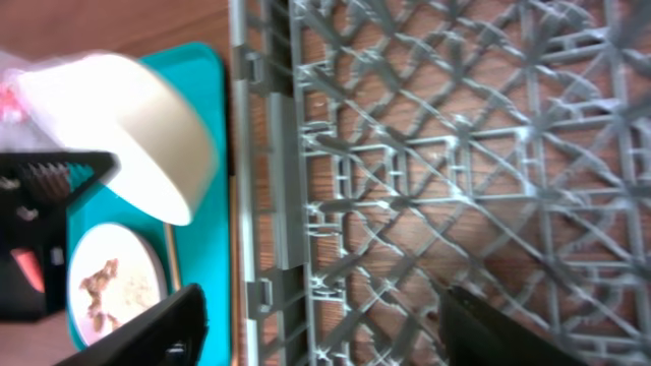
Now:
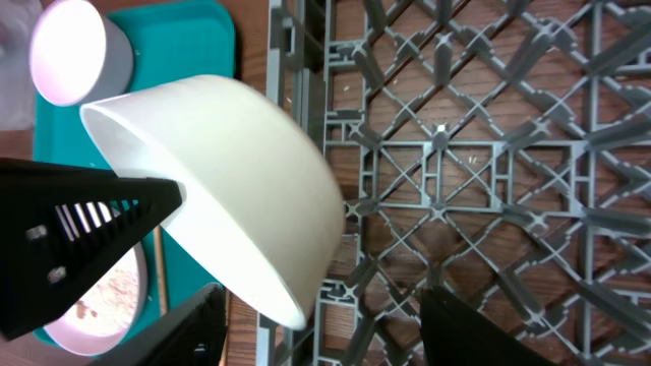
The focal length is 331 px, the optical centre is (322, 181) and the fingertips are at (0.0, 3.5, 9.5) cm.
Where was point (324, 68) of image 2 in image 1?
[294, 90]
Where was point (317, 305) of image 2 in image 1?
[310, 302]
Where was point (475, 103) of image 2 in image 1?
[423, 104]
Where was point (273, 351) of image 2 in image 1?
[262, 344]
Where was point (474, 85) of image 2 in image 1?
[427, 88]
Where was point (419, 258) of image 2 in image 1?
[395, 251]
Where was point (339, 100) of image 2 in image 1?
[314, 115]
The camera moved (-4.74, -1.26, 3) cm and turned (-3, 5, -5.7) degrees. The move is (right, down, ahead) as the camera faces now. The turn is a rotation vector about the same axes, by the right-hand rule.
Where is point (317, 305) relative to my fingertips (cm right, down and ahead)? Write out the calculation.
Match in image 1: (310, 302)
Lens distortion: small
With the camera's turn undone = (310, 302) rotated by (3, -5, 5.7) degrees = (270, 280)
Disparity in x = 270 - 317 = -47 px
Pixels from centre = 270 - 322 = -52 px
Depth = (focal length * move right - pixels from centre * move ahead) / disparity = (331 * (-4.74) - (-52) * 3) / (-47) = (-1568.94 - (-156)) / (-47) = -1412.94 / (-47) = 30.1 cm
Right of the camera = (x - centre x) * depth / focal length = (317 - 322) * 30.1 / 331 = -0.5 cm
Down from the camera = (y - centre y) * depth / focal length = (305 - 181) * 30.1 / 331 = 11.3 cm
Offset = (right, down, depth) - fingertips = (-0.5, 11.3, 30.1) - (0.0, 3.5, 9.5) = (-0.5, 7.8, 20.6) cm
Is that point where the fingertips would close? no
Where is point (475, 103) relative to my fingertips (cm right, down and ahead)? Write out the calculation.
Match in image 1: (423, 104)
Lens distortion: small
With the camera's turn undone = (423, 104) rotated by (3, -5, 5.7) degrees = (401, 96)
Disparity in x = 401 - 475 = -74 px
Pixels from centre = 401 - 322 = 79 px
Depth = (focal length * move right - pixels from centre * move ahead) / disparity = (331 * (-4.74) - 79 * 3) / (-74) = (-1568.94 - 237) / (-74) = -1805.94 / (-74) = 24.4 cm
Right of the camera = (x - centre x) * depth / focal length = (475 - 322) * 24.4 / 331 = 11.3 cm
Down from the camera = (y - centre y) * depth / focal length = (103 - 181) * 24.4 / 331 = -5.7 cm
Offset = (right, down, depth) - fingertips = (11.3, -5.7, 24.4) - (0.0, 3.5, 9.5) = (11.3, -9.2, 14.9) cm
Is that point where the fingertips would close? no
